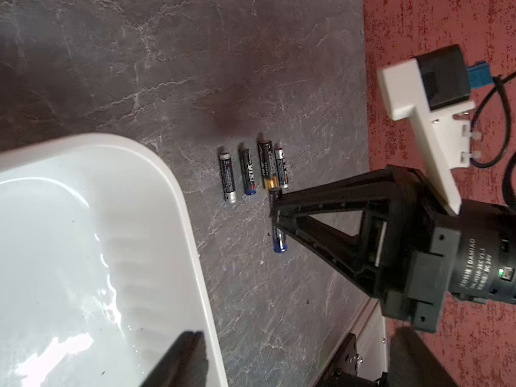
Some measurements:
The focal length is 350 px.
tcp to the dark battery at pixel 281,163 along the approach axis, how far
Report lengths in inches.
around 11.2 inches
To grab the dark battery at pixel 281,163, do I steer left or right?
left
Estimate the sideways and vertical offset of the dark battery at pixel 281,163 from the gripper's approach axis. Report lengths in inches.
left 0.7 inches, then down 4.2 inches
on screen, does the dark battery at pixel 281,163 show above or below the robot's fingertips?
above
